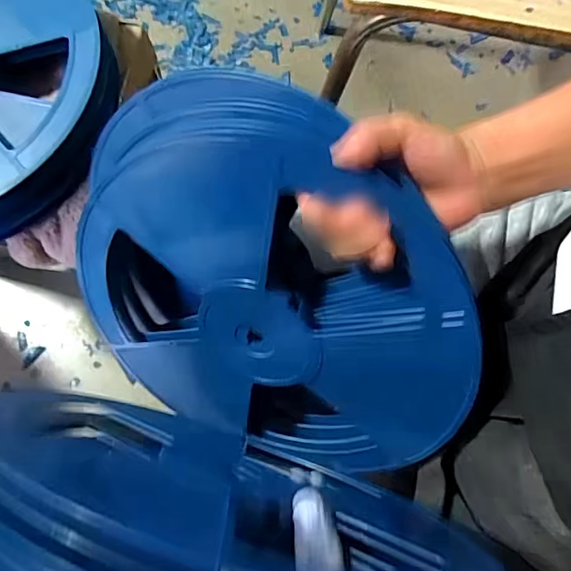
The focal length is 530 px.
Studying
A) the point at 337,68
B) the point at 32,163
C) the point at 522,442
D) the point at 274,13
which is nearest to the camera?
the point at 522,442

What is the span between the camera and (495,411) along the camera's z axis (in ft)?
1.298

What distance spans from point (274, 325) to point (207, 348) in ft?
0.232

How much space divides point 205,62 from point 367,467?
2.350 feet

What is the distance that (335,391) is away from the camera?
1.389 feet

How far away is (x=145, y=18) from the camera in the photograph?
0.917 meters

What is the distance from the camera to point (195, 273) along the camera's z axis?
0.398 m

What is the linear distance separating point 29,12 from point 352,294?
1.356 ft

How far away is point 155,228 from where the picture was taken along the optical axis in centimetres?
38.2

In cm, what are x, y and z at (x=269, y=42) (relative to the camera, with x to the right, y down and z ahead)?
(-2.8, -42.2, 89.9)

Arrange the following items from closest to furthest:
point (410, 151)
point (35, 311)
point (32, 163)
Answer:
point (410, 151)
point (32, 163)
point (35, 311)

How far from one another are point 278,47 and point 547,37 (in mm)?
565

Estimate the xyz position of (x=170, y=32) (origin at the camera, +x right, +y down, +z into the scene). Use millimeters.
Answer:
(-199, -440, 895)

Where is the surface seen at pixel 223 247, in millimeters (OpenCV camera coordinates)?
(-44, -27, 371)

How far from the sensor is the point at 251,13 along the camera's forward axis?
0.915 m

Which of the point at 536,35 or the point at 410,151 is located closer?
the point at 410,151

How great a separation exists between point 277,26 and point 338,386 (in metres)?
0.723

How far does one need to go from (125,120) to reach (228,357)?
0.204 meters

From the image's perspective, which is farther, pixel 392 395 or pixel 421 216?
pixel 392 395

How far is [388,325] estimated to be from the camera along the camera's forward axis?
1.210ft

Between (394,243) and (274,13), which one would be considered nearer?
(394,243)

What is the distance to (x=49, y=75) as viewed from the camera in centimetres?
50.9

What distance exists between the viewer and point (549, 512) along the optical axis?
364mm
